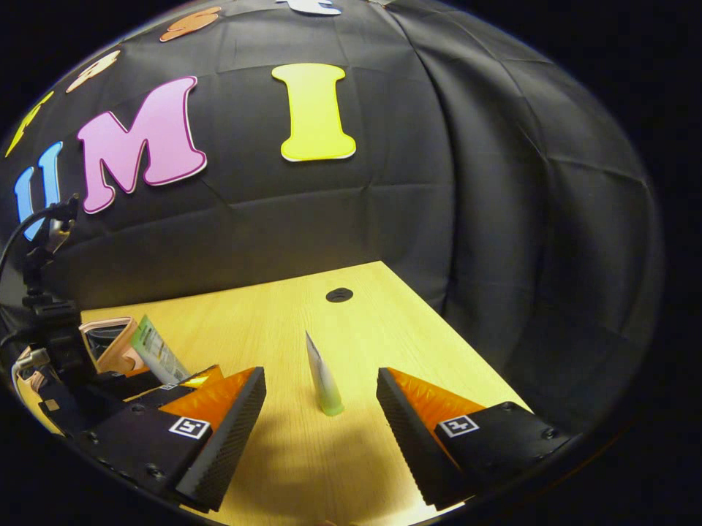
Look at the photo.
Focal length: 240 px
Which is at less depth: the spot at 312,173 or the spot at 321,361? -> The spot at 321,361.
please estimate depth for the spot at 357,245 -> Roughly 22.8 inches.
Give me the depth of the spot at 333,94. -> Roughly 15.5 inches.
What distance separates the spot at 322,207 from the camera? -> Roughly 19.9 inches.
